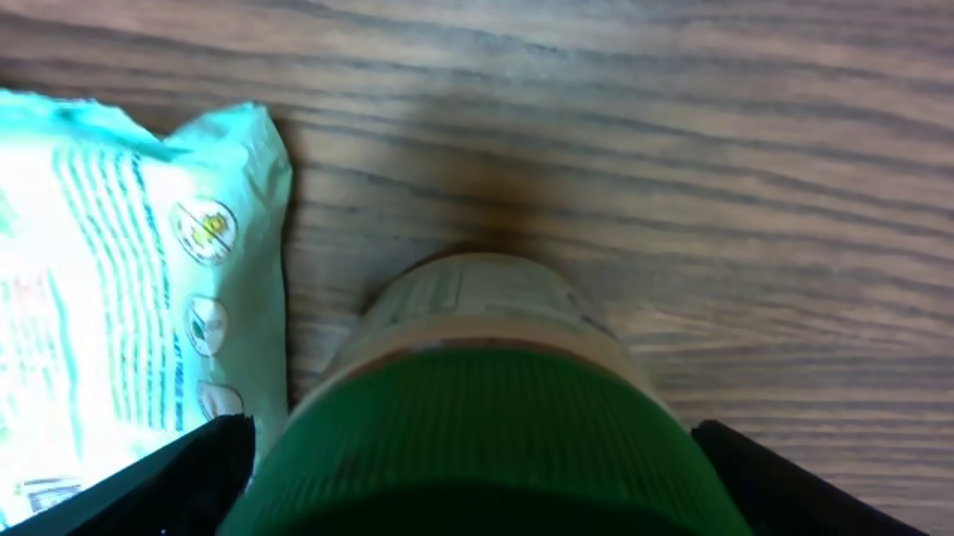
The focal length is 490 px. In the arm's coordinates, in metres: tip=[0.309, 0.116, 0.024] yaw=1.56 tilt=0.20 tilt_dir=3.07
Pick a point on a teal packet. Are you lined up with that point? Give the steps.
Teal packet: at (103, 268)
Where the gripper would land: (471, 371)
Error right in the image ~ -0.075 m
Error up in the image ~ 0.033 m
Image right, in the arm's axes = (cos(yaw), sin(yaw)) = (cos(1.56), sin(1.56)) = (0.011, 1.000)
Image up, in the arm's axes = (-sin(yaw), cos(yaw)) = (-1.000, 0.011)
Move = error right * image right + error up * image up = -0.075 * (0.011, 1.000) + 0.033 * (-1.000, 0.011) = (-0.034, -0.075) m
Goal = tip + move = (0.309, 0.116) + (-0.034, -0.075) = (0.275, 0.041) m
Distance to move = sqrt((-0.034)**2 + (-0.075)**2) = 0.082 m
Lined up (within 0.02 m)? 0.082 >= 0.02, so no
